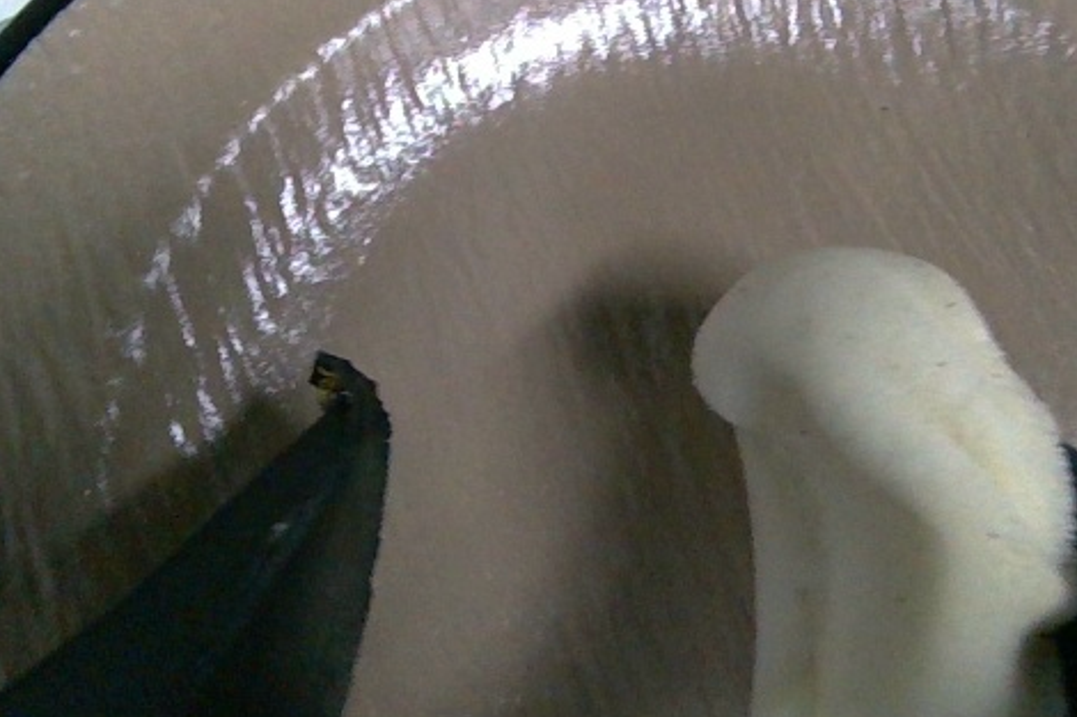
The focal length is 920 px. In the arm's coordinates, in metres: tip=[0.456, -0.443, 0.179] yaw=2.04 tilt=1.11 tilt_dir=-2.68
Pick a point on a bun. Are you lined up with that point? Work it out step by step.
Bun: pixel (892, 511)
Spot straight below the gripper: (647, 463)
Offset right in the picture ≈ 0.017 m
Offset up in the picture ≈ -0.017 m
Picture right, in the arm's axes = (cos(yaw), sin(yaw)) = (cos(2.04), sin(2.04)) = (-0.452, 0.892)
Picture up, in the arm's axes = (-sin(yaw), cos(yaw)) = (-0.892, -0.452)
Move = offset right × picture right + offset up × picture up = 0.017 × (-0.452, 0.892) + (-0.017) × (-0.892, -0.452) = (0.007, 0.023) m
Target = tip + move = (0.456, -0.443) + (0.007, 0.023) = (0.463, -0.420) m
Distance to move = √(0.007² + 0.023²) = 0.024 m
Lined up (within 0.02 m)? 0.024 ≥ 0.02, so no
